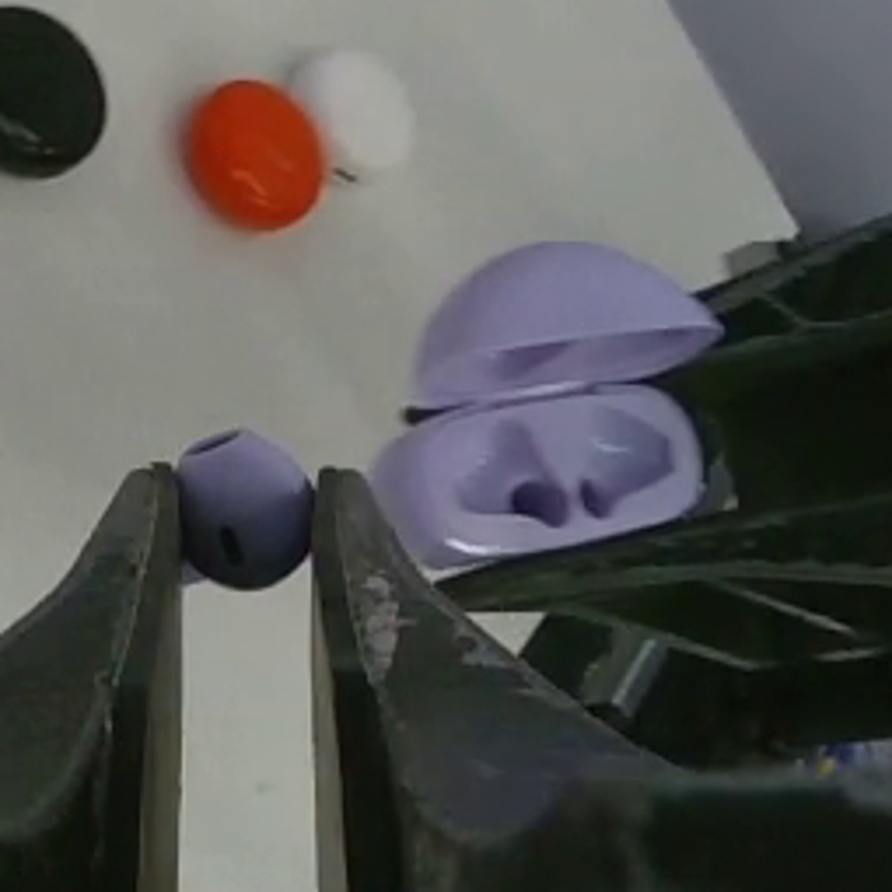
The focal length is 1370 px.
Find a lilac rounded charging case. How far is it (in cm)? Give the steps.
Pixel: (547, 449)
Endpoints: (520, 251), (569, 544)
Span in the image = sqrt((569 - 520)**2 + (544 - 251)**2) = 297 px
Actual span ~ 4.0 cm
Distance from the camera = focal length * actual span / span in the image = 1370 * 4.0 / 297 = 18.5 cm
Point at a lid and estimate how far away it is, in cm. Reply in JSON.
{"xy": [554, 316], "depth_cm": 17.5}
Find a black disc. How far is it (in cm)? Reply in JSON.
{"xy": [19, 82], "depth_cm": 37.0}
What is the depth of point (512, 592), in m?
0.20
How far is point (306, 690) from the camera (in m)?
0.39
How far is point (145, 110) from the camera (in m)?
0.42
